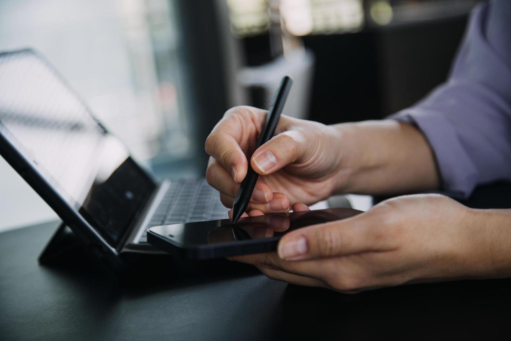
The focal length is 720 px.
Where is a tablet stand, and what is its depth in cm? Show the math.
Location: (58, 244)
Opposite edges: (40, 262), (71, 231)
Apparent size = sqrt((71 - 40)^2 + (262 - 231)^2) = 44 px
Physical size ≈ 3.7 cm
Distance from the camera = focal length * physical size / apparent size = 720 * 3.7 / 44 = 60.5 cm
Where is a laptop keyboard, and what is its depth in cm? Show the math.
Location: (187, 204)
Opposite edges: (147, 224), (219, 195)
Apparent size = sqrt((219 - 147)^2 + (224 - 195)^2) = 78 px
Physical size ≈ 6.9 cm
Distance from the camera = focal length * physical size / apparent size = 720 * 6.9 / 78 = 63.7 cm
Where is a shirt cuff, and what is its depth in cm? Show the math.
Location: (444, 151)
Opposite edges: (416, 108), (471, 192)
Apparent size = sqrt((471 - 416)^2 + (192 - 108)^2) = 100 px
Physical size ≈ 9.6 cm
Distance from the camera = focal length * physical size / apparent size = 720 * 9.6 / 100 = 69.1 cm
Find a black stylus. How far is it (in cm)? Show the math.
Location: (263, 139)
Opposite edges: (232, 223), (289, 76)
Apparent size = sqrt((289 - 232)^2 + (223 - 76)^2) = 158 px
Physical size ≈ 12.8 cm
Distance from the camera = focal length * physical size / apparent size = 720 * 12.8 / 158 = 58.3 cm
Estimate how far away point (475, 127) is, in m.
0.703
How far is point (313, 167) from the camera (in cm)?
62.0
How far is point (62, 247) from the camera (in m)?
0.598
